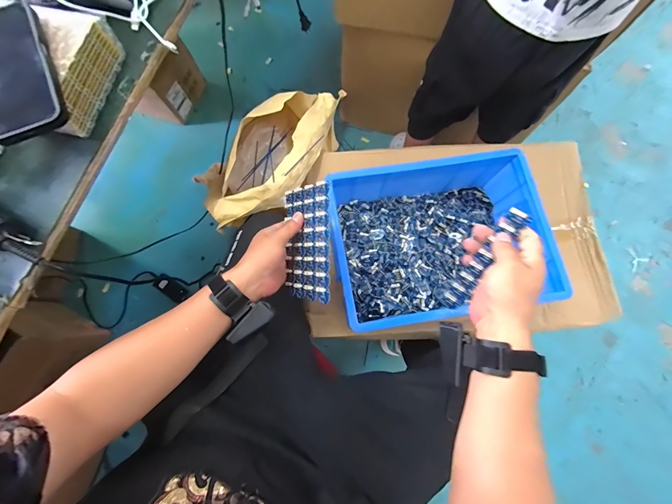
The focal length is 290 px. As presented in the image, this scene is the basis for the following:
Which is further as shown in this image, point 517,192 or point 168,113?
point 168,113

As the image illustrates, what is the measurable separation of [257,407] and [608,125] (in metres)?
1.61

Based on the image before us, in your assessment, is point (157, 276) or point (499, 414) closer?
point (499, 414)

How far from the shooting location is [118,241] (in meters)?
1.06

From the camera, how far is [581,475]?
968 mm

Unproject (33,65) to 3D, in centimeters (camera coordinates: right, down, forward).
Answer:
(-32.8, -20.2, 31.8)

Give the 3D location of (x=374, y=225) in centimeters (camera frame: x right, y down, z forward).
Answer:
(8.5, -5.8, 64.5)

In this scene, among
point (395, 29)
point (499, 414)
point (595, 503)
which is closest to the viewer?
point (499, 414)

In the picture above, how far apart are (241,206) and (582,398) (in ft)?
3.76

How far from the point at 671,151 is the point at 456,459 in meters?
1.57

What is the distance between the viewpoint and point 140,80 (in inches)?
15.42

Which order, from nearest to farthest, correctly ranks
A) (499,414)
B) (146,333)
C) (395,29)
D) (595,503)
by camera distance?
(499,414) → (146,333) → (395,29) → (595,503)

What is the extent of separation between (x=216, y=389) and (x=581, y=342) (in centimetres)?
119.0

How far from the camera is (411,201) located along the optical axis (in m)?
0.68

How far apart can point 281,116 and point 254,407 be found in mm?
631

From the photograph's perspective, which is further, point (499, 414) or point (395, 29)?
point (395, 29)

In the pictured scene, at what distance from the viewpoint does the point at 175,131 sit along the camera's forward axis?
1146mm

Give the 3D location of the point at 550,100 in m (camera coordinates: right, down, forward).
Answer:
(0.515, -0.363, 0.704)

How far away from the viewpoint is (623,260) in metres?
1.07

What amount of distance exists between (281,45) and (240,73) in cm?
20.7

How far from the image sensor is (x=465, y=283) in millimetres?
425

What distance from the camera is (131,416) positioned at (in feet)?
1.11

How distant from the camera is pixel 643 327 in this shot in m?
0.99
